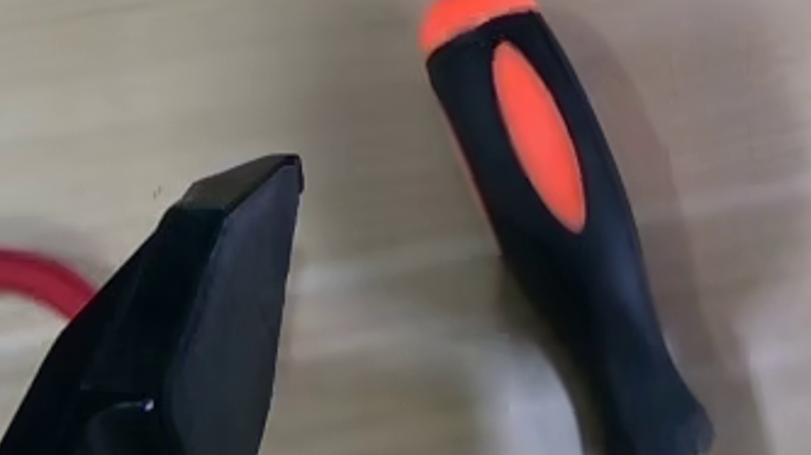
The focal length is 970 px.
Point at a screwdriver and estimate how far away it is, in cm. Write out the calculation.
Location: (512, 96)
Opposite edges: (509, 272), (633, 221)
Size in pixels = √((633 − 509)² + (272 − 221)²) = 134 px
True size ≈ 2.2 cm
Depth = focal length × true size / size in pixels = 970 × 2.2 / 134 = 15.9 cm
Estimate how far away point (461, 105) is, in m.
0.161
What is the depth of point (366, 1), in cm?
18.1
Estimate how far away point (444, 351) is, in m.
0.163
